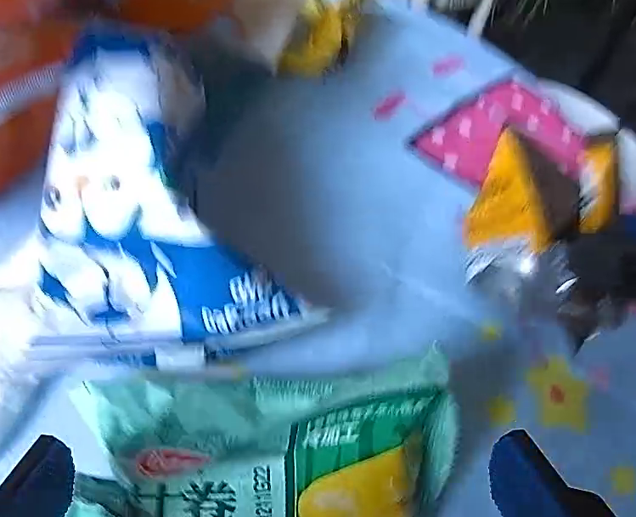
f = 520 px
**Question:** Give me the depth of pixel (65, 174).
**Answer:** It's about 13.0 centimeters away.

**Question:** Distance of pixel (224, 404) from the lens?
**Answer:** 13.5 centimeters or so.

**Question:** Calculate the distance from pixel (224, 404) to pixel (371, 355).
**Answer:** I get 6.1 centimeters.

